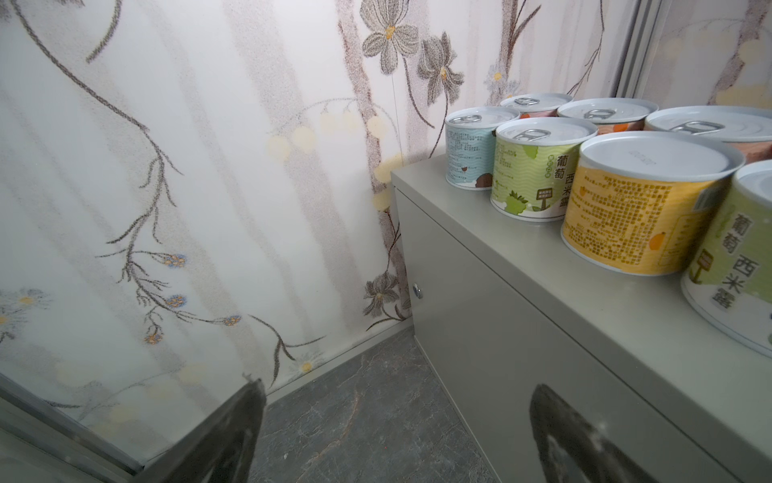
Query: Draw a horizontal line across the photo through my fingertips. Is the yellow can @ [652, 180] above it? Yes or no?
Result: yes
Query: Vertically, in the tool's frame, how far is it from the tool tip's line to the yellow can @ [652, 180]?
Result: 5.0 cm up
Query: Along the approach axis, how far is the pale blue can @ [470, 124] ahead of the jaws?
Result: 22.3 cm
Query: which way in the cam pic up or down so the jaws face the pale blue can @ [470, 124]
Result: up
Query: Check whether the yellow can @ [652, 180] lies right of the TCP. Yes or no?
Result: yes
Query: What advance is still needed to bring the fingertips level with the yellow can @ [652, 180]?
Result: 7.6 cm
